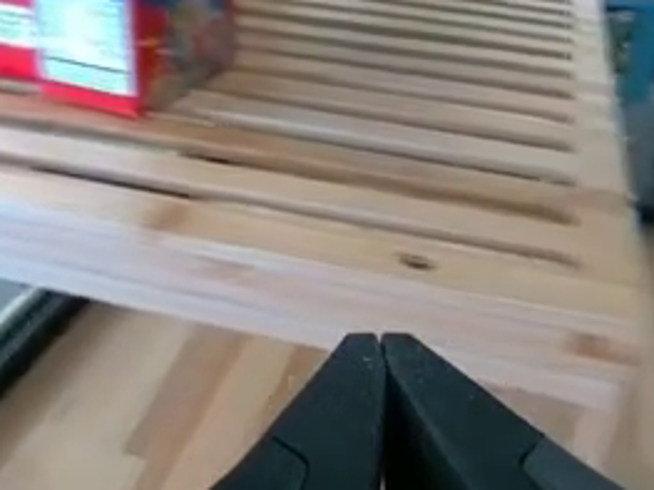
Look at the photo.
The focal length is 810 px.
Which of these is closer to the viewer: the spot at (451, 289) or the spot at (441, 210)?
The spot at (451, 289).
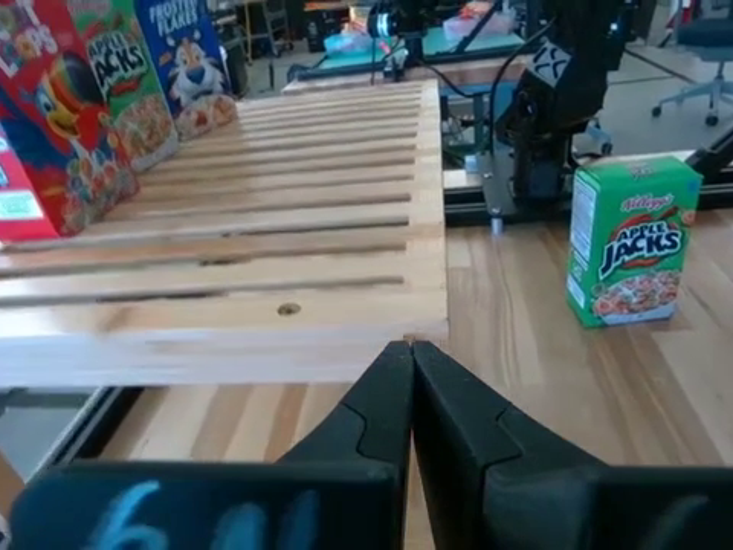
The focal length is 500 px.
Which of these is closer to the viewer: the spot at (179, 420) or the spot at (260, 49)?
The spot at (179, 420).
